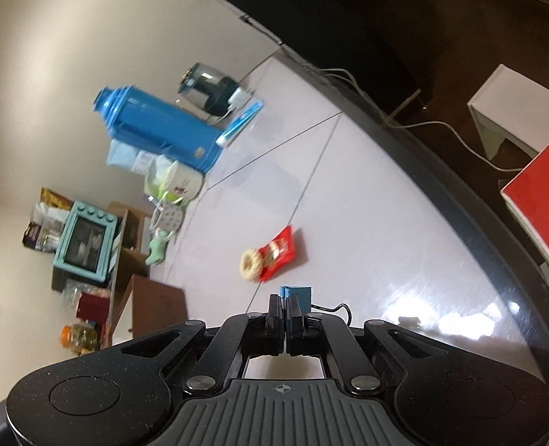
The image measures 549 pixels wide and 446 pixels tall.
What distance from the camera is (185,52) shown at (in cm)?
102.0

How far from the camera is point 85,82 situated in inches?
37.84

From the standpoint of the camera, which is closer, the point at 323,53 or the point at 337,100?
the point at 337,100

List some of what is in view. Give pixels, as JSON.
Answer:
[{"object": "blue binder clip", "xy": [305, 297]}]

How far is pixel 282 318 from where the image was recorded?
4.11 inches

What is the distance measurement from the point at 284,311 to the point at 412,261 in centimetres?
18.7

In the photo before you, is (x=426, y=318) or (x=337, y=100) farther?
(x=337, y=100)

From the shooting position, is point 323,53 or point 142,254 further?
point 142,254

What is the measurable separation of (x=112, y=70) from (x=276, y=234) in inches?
45.90

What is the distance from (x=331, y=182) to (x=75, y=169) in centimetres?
146.8

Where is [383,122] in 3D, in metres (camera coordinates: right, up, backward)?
(0.142, 0.134, -0.334)

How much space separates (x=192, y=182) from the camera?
0.689 m

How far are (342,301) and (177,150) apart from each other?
546 mm

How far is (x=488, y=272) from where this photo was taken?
0.184m

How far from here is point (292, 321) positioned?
0.099 meters

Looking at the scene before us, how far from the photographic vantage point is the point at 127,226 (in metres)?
1.469

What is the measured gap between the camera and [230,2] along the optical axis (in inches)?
26.45

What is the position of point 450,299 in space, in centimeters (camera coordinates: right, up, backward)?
(15.3, -6.5, -20.4)
